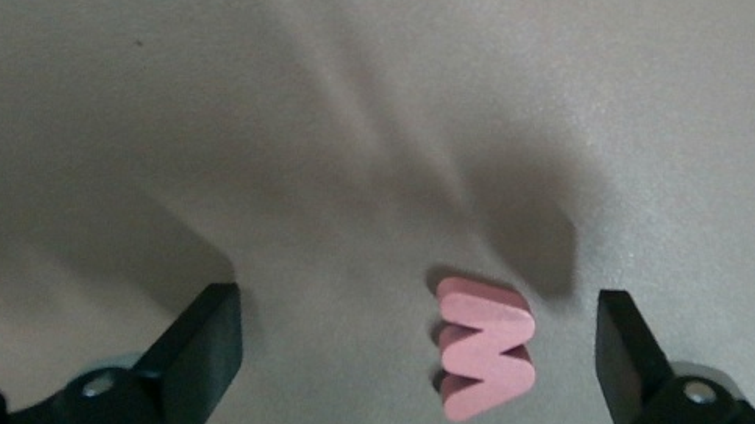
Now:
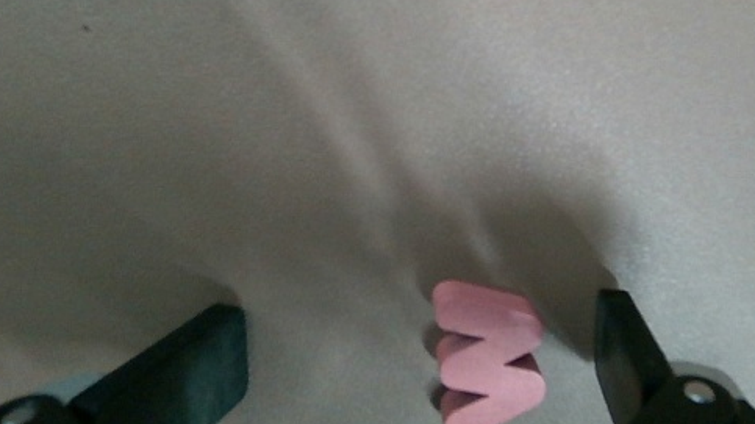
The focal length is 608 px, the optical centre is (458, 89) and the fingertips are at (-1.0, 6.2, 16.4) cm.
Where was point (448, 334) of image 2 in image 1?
[450, 325]
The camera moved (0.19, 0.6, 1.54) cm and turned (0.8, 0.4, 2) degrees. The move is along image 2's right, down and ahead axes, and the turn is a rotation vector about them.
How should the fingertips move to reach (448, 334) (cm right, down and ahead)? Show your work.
Same point in image 1: (450, 325)
Lens distortion: small
With the camera's turn undone = (450, 325) rotated by (-0.8, -0.4, -2) degrees = (454, 335)
Shift in x = 454 - 448 = 6 px, too small to triangulate
Estimated depth ≈ 13.9 cm
Right of the camera = (x - centre x) * depth / focal length = (448 - 458) * 13.9 / 608 = -0.2 cm
Down from the camera = (y - centre y) * depth / focal length = (334 - 89) * 13.9 / 608 = 5.6 cm
Offset = (right, down, depth) - fingertips = (-0.2, 5.6, 13.9) - (-1.0, 6.2, 16.4) = (0.8, -0.6, -2.5) cm
Between the fingers? yes
